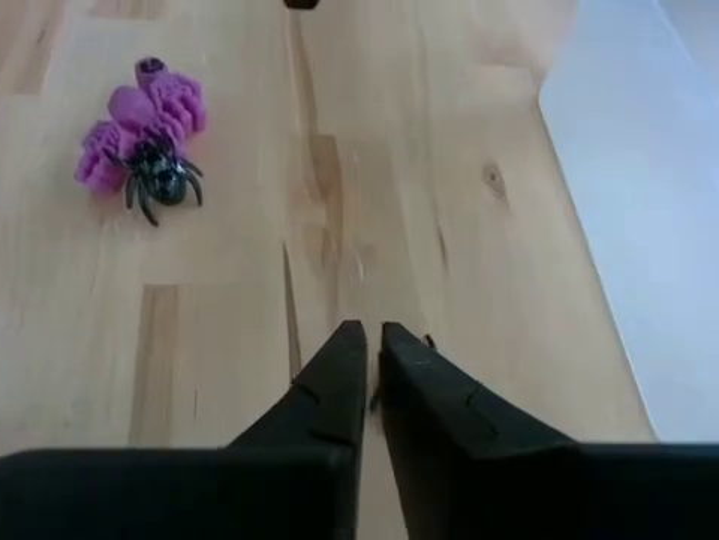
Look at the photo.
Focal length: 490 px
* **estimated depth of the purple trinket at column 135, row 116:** 0.154 m.
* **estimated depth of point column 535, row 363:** 0.158 m.
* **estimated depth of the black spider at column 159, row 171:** 0.153 m.
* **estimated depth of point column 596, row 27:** 0.264 m.
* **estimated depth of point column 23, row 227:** 0.146 m.
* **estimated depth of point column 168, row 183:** 0.154 m.
